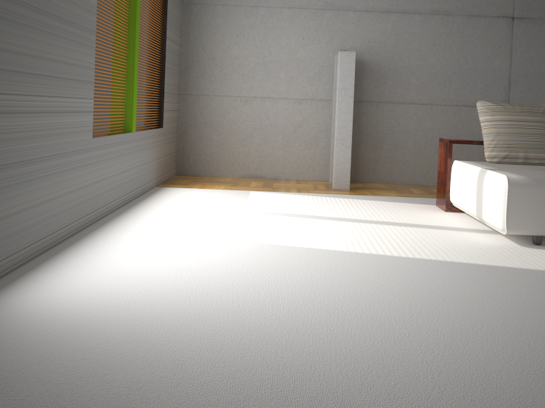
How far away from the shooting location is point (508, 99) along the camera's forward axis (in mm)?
8595

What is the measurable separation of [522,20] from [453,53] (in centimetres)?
103

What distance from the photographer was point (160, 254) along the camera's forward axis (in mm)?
4168

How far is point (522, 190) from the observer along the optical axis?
188 inches

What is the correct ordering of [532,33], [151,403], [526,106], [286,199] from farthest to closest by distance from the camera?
[532,33] > [286,199] > [526,106] > [151,403]

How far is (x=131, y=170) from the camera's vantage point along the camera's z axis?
6229 mm

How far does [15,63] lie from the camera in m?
3.44

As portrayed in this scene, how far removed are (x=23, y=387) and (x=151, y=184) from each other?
16.6 feet

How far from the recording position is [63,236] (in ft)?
14.6

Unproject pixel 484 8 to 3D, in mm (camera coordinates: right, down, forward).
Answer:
(2843, -2616, 8422)

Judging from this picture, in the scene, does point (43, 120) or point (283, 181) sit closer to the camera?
point (43, 120)

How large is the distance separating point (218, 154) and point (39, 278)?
5.38m

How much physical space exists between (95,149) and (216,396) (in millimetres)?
3198

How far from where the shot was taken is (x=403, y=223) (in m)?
5.64

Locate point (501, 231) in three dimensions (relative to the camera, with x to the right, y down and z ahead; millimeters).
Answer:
(1735, 211, 4946)

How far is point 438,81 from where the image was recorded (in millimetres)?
8579

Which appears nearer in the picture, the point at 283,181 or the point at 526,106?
the point at 526,106

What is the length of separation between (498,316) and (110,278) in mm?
1993

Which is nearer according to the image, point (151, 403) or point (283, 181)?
point (151, 403)

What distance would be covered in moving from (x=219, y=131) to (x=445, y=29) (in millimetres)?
3349

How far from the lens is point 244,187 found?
7.71 meters

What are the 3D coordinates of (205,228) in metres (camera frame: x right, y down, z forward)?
(-0.51, 0.19, 5.07)

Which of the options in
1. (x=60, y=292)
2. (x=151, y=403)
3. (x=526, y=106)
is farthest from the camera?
(x=526, y=106)
